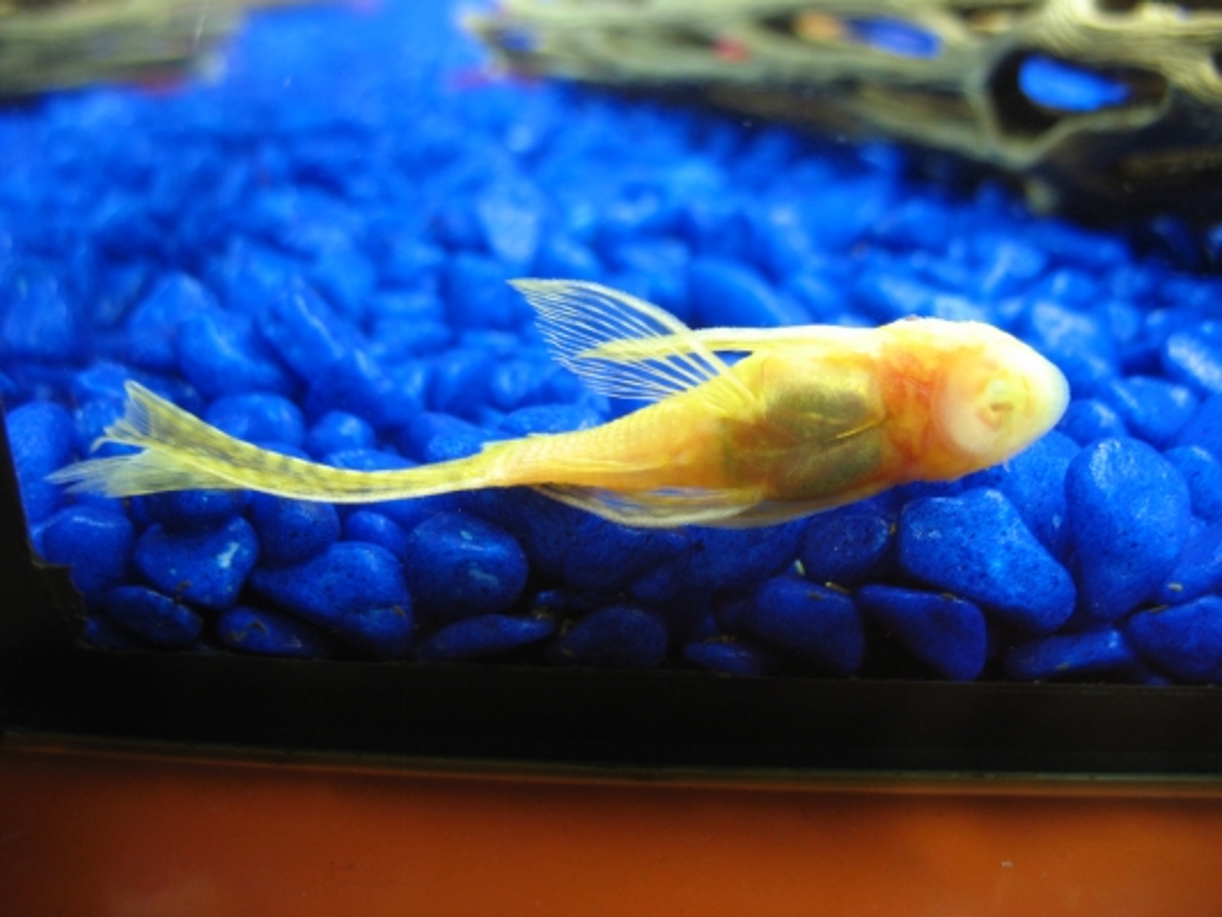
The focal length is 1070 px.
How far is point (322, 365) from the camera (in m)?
0.080
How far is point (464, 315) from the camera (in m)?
0.091
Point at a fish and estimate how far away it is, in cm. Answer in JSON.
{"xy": [684, 432], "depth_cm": 6.4}
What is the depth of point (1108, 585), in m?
0.068
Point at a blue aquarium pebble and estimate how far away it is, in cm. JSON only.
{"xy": [1124, 523], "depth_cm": 6.7}
